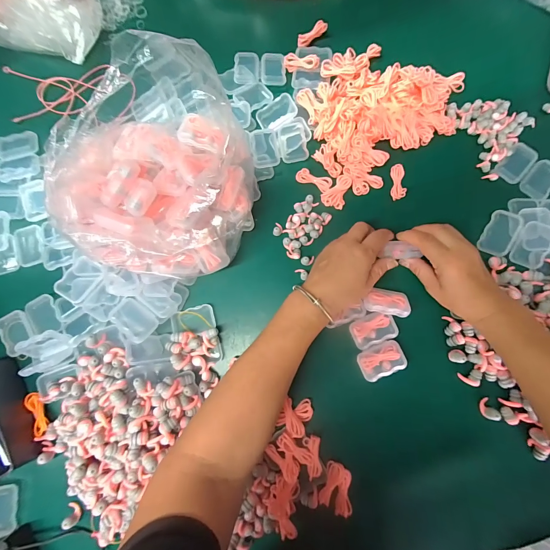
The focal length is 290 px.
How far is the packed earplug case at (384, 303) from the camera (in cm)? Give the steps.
Endpoints: (364, 300), (411, 309)
Actual size ~ 6.0 cm
Size in the image = sqrt((411 - 364)**2 + (309 - 300)**2) = 48 px
Depth = focal length * actual size / size in the image = 290 * 6.0 / 48 = 36.2 cm
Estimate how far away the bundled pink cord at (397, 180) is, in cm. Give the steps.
Endpoints: (397, 163), (398, 199)
Actual size ~ 5.0 cm
Size in the image = sqrt((398 - 397)**2 + (199 - 163)**2) = 36 px
Depth = focal length * actual size / size in the image = 290 * 5.0 / 36 = 40.3 cm
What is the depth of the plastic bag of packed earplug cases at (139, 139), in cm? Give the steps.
Endpoints: (151, 32), (151, 274)
Actual size ~ 28.0 cm
Size in the image = 274 - 32 = 242 px
Depth = focal length * actual size / size in the image = 290 * 28.0 / 242 = 33.6 cm
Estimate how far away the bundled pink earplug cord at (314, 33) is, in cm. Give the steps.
Endpoints: (297, 45), (327, 23)
Actual size ~ 5.6 cm
Size in the image = sqrt((327 - 297)**2 + (45 - 23)**2) = 37 px
Depth = focal length * actual size / size in the image = 290 * 5.6 / 37 = 43.9 cm
